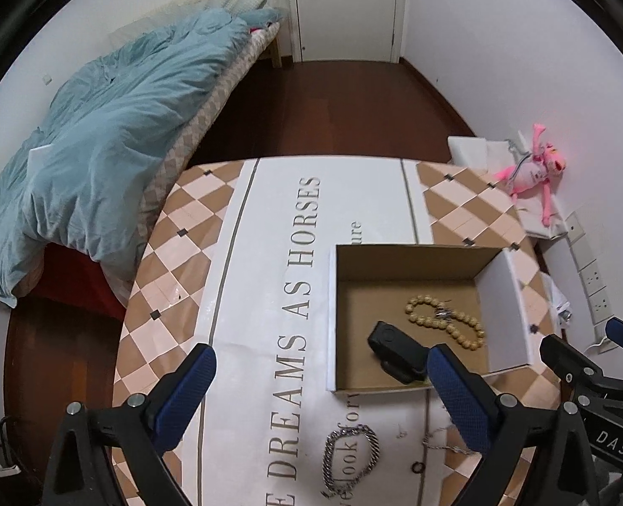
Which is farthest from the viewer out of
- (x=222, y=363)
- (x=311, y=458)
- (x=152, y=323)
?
(x=152, y=323)

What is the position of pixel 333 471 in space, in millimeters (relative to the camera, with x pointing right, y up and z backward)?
(19, -202, -176)

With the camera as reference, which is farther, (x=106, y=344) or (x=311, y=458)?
(x=106, y=344)

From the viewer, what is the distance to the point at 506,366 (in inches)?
7.13

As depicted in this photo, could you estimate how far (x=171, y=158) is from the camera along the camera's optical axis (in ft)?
1.484

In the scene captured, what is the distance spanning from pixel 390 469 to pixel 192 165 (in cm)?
131.9

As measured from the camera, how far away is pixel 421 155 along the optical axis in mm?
1068

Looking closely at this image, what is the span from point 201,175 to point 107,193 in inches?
6.39

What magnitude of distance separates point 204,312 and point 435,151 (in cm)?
122.8

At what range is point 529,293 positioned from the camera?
0.807ft

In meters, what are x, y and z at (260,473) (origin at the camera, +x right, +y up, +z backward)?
(-0.051, -0.209, -0.177)

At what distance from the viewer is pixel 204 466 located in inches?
7.01

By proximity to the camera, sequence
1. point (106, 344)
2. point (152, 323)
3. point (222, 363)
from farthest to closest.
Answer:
point (106, 344)
point (152, 323)
point (222, 363)

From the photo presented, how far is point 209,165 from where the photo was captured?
0.403m

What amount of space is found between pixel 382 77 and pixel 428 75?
0.355 metres

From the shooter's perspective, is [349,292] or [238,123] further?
[238,123]

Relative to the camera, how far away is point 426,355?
18.3 centimetres

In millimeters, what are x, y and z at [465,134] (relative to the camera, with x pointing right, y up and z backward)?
(823, 658, -1109)

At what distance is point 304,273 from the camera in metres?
0.285

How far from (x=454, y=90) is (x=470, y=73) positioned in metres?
0.214

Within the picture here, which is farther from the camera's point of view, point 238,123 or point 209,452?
point 238,123

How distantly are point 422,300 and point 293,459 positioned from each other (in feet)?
0.683

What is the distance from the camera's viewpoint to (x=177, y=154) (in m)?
0.467
